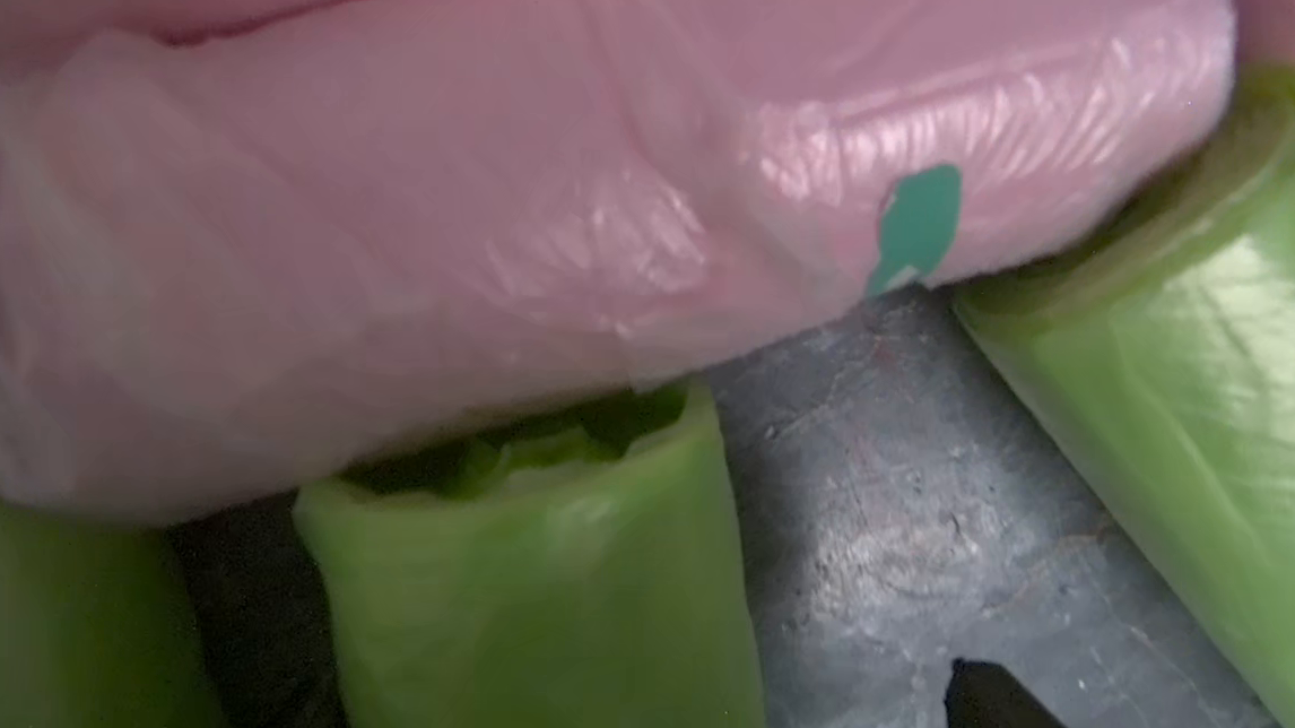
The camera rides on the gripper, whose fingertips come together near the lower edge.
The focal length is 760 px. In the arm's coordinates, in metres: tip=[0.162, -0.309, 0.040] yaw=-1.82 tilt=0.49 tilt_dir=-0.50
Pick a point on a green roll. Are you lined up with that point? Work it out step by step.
Green roll: at (546, 702)
Where the gripper would land: (653, 722)
Gap right in the image ≈ -0.012 m
Gap up in the image ≈ 0.012 m
Image right, in the arm's axes = (cos(yaw), sin(yaw)) = (cos(-1.82), sin(-1.82)) = (-0.247, -0.969)
Image up, in the arm's axes = (-sin(yaw), cos(yaw)) = (0.969, -0.247)
Move = gap right × image right + gap up × image up = -0.012 × (-0.247, -0.969) + 0.012 × (0.969, -0.247) = (0.015, 0.009) m
Target = tip + move = (0.162, -0.309) + (0.015, 0.009) = (0.177, -0.300) m
Length of the move = √(0.015² + 0.009²) = 0.017 m
Lined up (within 0.02 m)? 0.017 < 0.02, so yes
